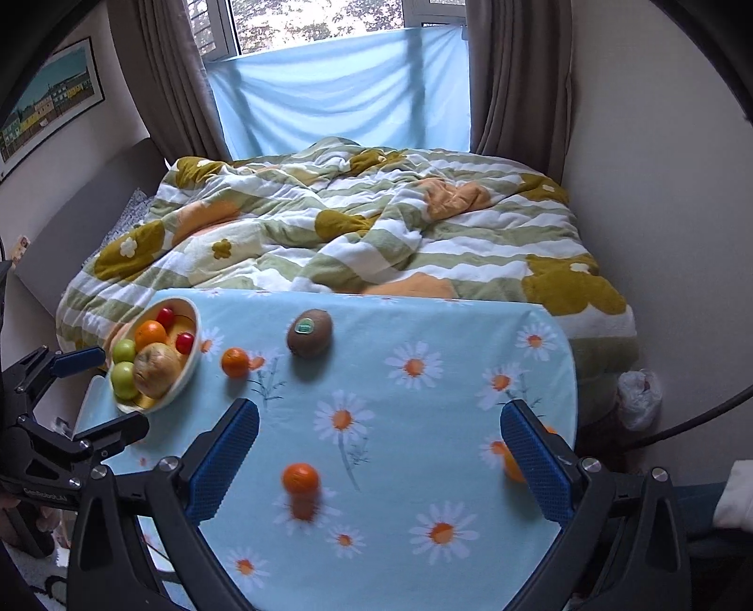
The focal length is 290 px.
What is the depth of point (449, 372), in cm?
31.0
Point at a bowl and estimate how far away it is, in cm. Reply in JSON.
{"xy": [187, 312], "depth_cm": 38.1}
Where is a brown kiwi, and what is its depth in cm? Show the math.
Location: (309, 333)
Edge pixels: (309, 309), (309, 358)
Size in the image = 358 − 309 = 49 px
True size ≈ 5.7 cm
Depth = focal length × true size ÷ size in the image = 290 × 5.7 ÷ 49 = 33.7 cm
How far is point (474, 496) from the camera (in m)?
0.228
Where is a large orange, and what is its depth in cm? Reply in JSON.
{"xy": [234, 364], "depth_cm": 31.0}
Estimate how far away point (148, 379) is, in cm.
26.0
